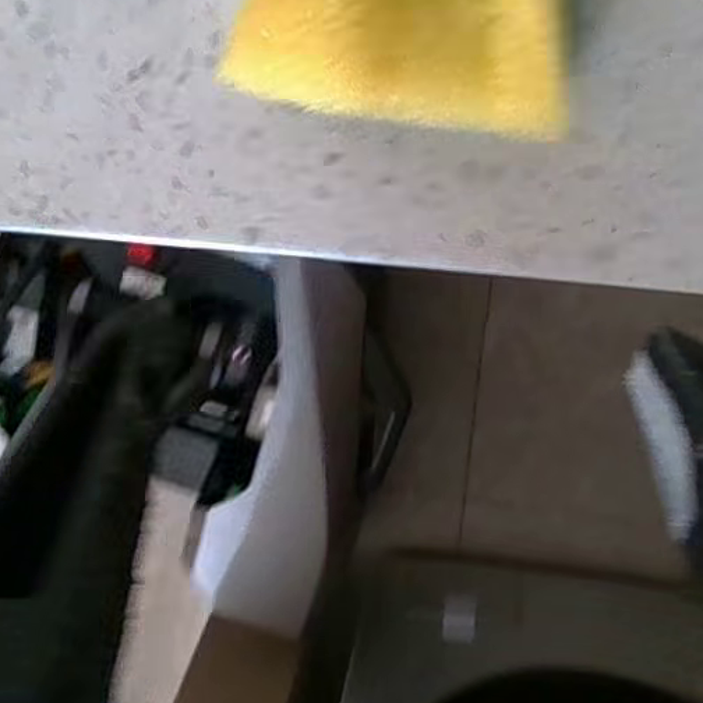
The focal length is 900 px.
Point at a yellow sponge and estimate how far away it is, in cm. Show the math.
Pixel: (401, 20)
Endpoints: (243, 7), (564, 7)
Size in the image = 564 − 243 = 321 px
True size ≈ 5.3 cm
Distance from the camera = focal length × true size ÷ size in the image = 900 × 5.3 ÷ 321 = 14.9 cm
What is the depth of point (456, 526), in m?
1.340
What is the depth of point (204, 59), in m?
0.172
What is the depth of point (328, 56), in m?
0.147
